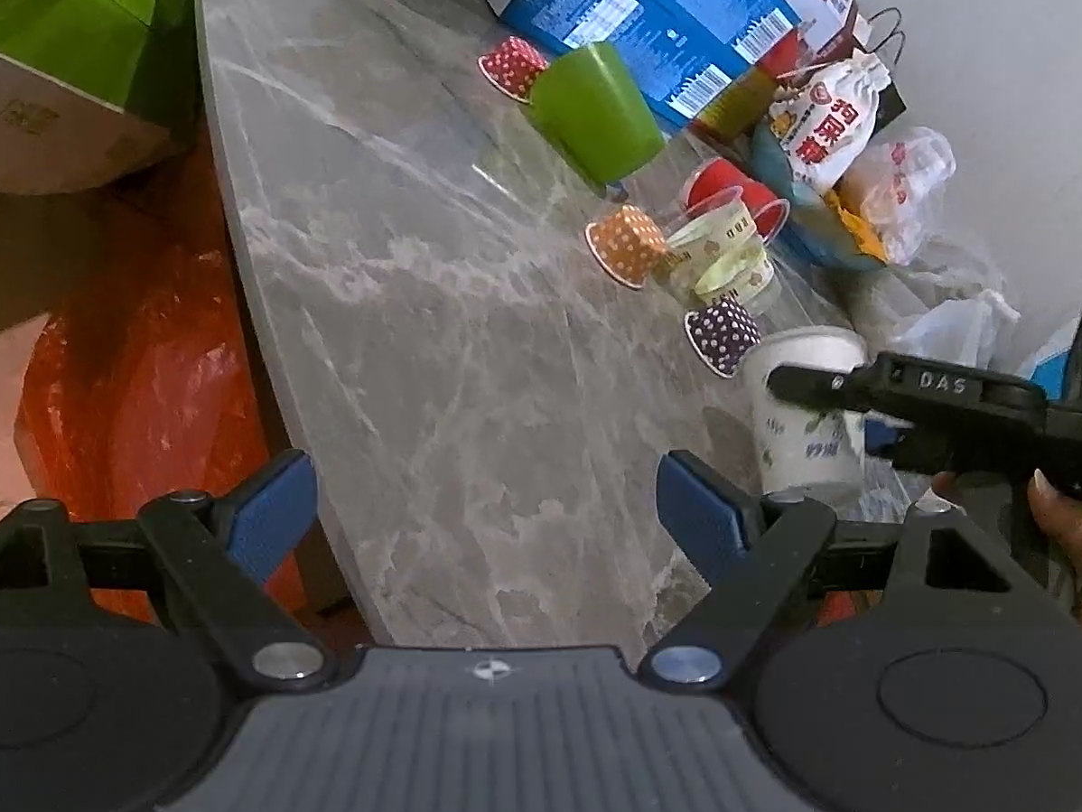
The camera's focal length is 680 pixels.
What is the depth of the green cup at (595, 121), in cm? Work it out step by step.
True size ~ 9.4 cm
Edges: (560, 57), (625, 176)
Size in the image = sqrt((625 - 560)**2 + (176 - 57)**2) = 136 px
Distance = focal length * true size / size in the image = 680 * 9.4 / 136 = 47.0 cm
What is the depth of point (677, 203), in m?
0.57
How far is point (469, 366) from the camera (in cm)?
26.1
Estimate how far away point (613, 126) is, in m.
0.44
